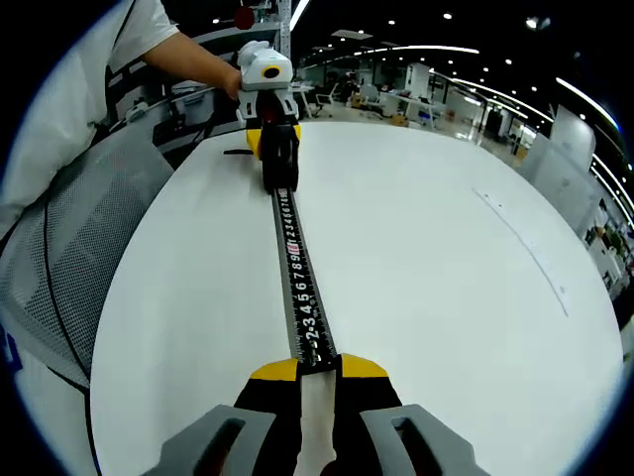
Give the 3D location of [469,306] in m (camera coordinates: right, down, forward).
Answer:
(0.132, 0.049, 0.148)

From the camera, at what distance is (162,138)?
90.5 cm

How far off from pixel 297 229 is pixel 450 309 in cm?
16.0

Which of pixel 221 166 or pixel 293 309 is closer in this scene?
pixel 293 309

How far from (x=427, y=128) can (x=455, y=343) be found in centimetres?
480.7

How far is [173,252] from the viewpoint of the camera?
18.6 cm

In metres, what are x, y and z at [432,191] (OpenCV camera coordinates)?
(0.169, -0.090, 0.274)

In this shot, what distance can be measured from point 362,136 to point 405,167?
8.39 inches

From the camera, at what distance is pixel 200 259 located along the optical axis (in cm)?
17.9

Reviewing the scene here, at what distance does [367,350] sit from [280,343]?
0.059 m

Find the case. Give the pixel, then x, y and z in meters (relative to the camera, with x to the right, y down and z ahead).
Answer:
[278, 149], at (-0.051, -0.127, 0.235)

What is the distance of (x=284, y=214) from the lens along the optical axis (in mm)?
219

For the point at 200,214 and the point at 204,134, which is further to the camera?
the point at 204,134

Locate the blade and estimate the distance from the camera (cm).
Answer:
[299,294], 15.0 cm

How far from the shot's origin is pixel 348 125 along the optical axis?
1.901ft

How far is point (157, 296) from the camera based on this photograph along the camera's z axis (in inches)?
5.84

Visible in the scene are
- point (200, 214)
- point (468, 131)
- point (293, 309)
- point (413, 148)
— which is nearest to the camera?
point (293, 309)

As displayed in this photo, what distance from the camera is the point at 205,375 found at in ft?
0.364

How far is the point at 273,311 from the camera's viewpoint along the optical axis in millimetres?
148
